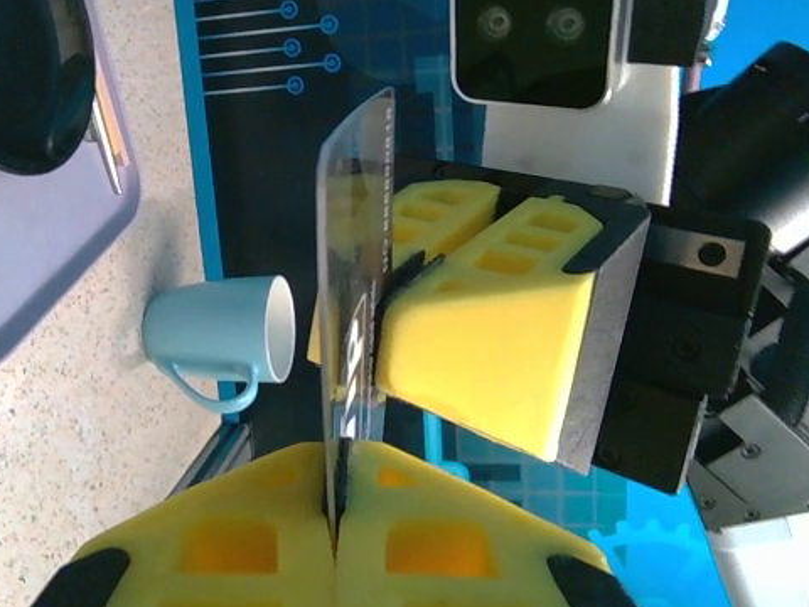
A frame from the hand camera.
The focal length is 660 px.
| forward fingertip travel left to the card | 0.8 cm |
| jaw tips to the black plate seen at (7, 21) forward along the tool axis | 28.9 cm |
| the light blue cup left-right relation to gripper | left |
